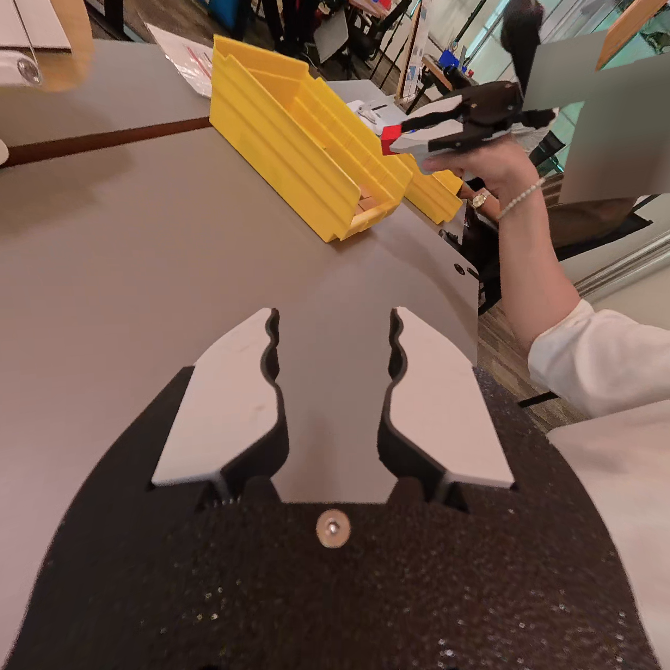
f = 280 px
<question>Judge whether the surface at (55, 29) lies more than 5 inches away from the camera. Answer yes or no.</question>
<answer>yes</answer>
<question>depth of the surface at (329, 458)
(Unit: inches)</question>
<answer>10.7 inches</answer>
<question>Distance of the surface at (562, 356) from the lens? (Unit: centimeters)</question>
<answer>41.3 centimeters</answer>
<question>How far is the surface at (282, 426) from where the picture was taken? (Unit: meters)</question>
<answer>0.073 meters</answer>
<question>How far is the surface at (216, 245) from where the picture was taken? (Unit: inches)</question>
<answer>13.0 inches</answer>
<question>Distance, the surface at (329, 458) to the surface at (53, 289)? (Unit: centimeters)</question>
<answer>27.0 centimeters</answer>
